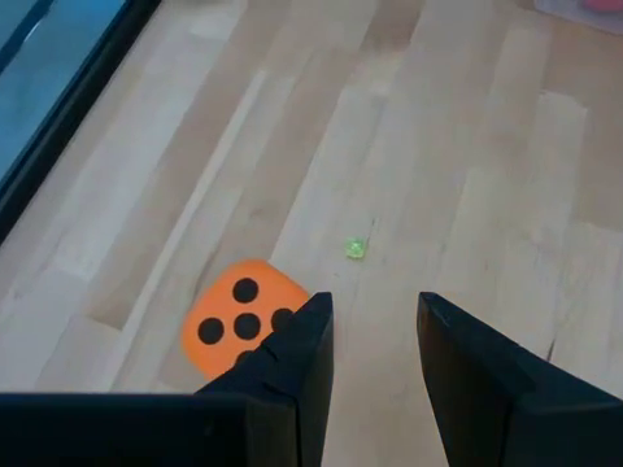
The real-world distance between the surface at x=223, y=309 and the surface at x=277, y=86 is approximately 0.254 metres.
Looking at the surface at x=305, y=186 and the surface at x=223, y=309, the camera sits closer to the surface at x=223, y=309.
Measured from the camera, the surface at x=312, y=140 is 0.406 metres away.
Between the surface at x=305, y=186 and the surface at x=249, y=218, the distance is 0.059 metres.
Of the two, the surface at x=277, y=86 and the surface at x=327, y=215, the farther is the surface at x=277, y=86.
